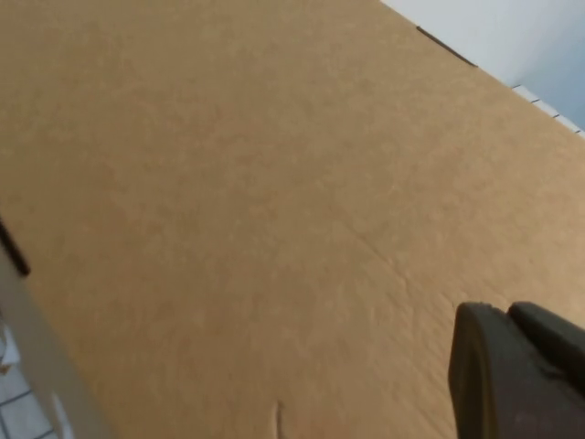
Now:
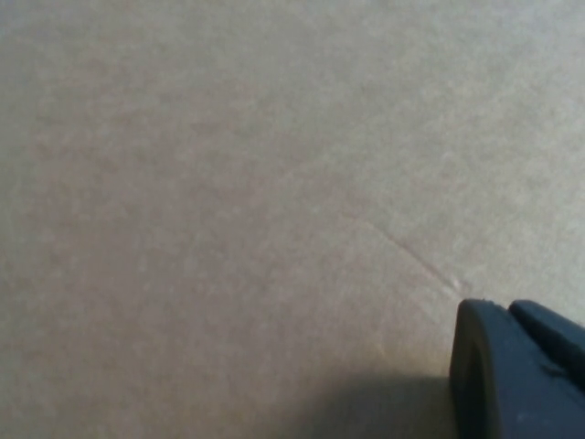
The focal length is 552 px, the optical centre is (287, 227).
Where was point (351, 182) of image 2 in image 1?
[332, 212]
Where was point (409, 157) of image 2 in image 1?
[372, 199]
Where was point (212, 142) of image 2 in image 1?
[244, 181]
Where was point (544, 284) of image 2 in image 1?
[449, 283]
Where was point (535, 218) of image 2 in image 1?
[450, 243]
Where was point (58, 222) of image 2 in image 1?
[149, 224]
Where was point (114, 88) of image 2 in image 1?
[182, 143]
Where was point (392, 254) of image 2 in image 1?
[355, 258]
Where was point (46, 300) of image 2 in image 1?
[143, 268]
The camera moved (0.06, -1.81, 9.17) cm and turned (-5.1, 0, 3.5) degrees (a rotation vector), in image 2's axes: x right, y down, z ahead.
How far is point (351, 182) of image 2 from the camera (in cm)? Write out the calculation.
Match in image 1: (332, 212)
Lens distortion: small
Without the rotation = (332, 212) rotated by (5.1, 0, -3.5) degrees = (330, 160)
Shift in y = 160 - 182 = -22 px
Pixels from centre = 160 - 227 = -67 px
Depth = (focal length * move down - pixels from centre * move ahead) / shift = (552 * (-1.81) - (-67) * 9.17) / (-22) = (-999.12 - (-614.39)) / (-22) = -384.73 / (-22) = 17.5 cm
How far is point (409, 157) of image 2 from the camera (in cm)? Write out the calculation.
Match in image 1: (372, 199)
Lens distortion: small
Without the rotation = (372, 199) rotated by (5.1, 0, -3.5) degrees = (369, 144)
Shift in x = 369 - 409 = -40 px
Pixels from centre = 369 - 287 = 82 px
Depth = (focal length * move right - pixels from centre * move ahead) / shift = (552 * 0.06 - 82 * 9.17) / (-40) = (33.12 - 751.94) / (-40) = -718.82 / (-40) = 18.0 cm
